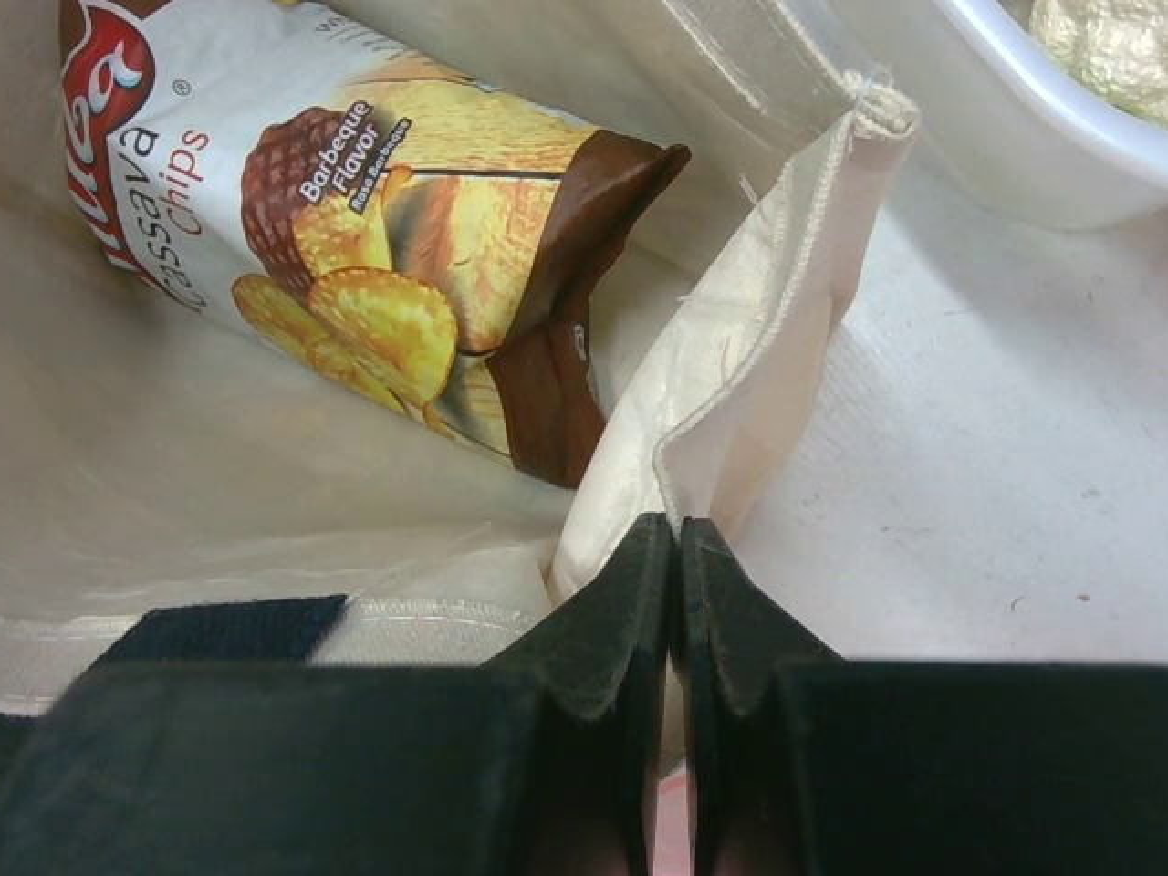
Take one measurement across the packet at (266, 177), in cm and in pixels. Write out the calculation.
Actual span ≈ 19.6 cm
Opposite edges: (67, 100), (587, 303)
Span in the image = √((587 − 67)² + (303 − 100)²) = 558 px
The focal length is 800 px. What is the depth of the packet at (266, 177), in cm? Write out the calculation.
Distance = focal length × actual span / span in the image = 800 × 19.6 / 558 = 28.1 cm
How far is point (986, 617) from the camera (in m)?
0.350
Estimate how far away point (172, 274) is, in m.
0.308
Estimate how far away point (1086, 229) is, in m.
0.328
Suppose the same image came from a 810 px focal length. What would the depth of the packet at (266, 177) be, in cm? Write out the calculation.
Distance = focal length × actual span / span in the image = 810 × 19.6 / 558 = 28.5 cm
